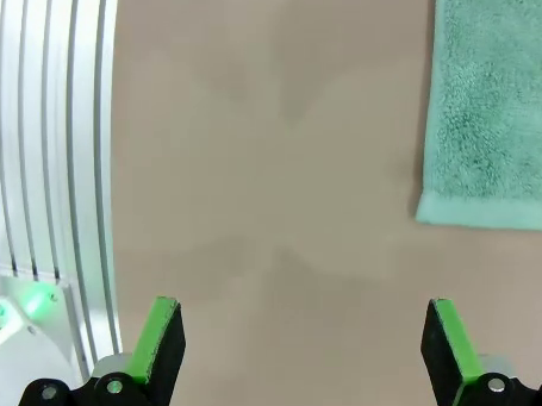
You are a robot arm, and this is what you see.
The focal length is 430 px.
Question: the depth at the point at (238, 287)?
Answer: about 25.0 centimeters

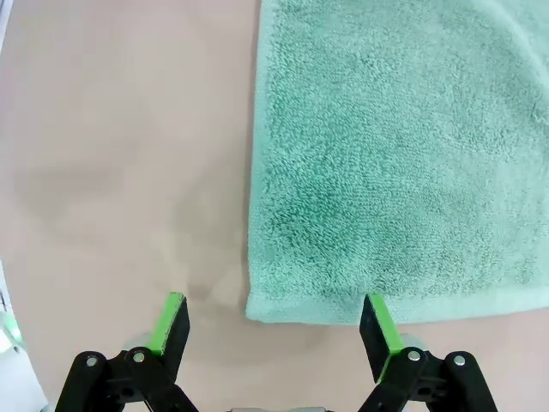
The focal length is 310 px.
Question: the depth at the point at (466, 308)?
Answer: about 15.9 centimeters

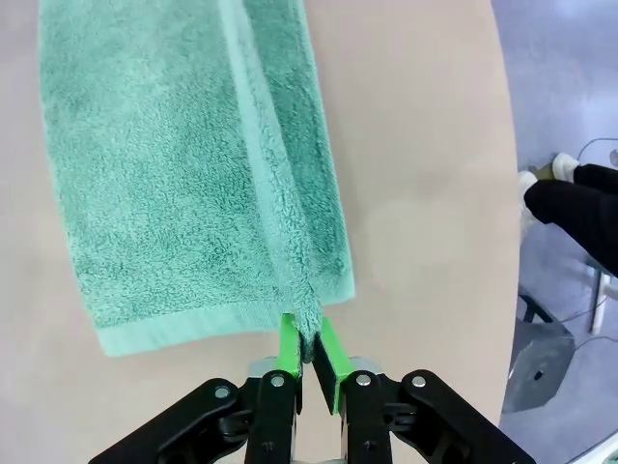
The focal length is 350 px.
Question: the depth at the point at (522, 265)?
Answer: about 118.6 centimeters

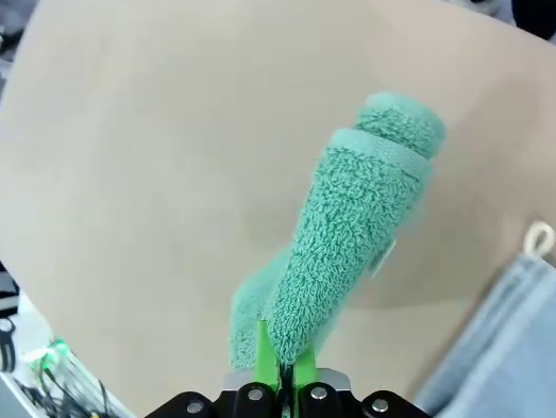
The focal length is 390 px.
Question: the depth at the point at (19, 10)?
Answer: about 237.0 centimeters

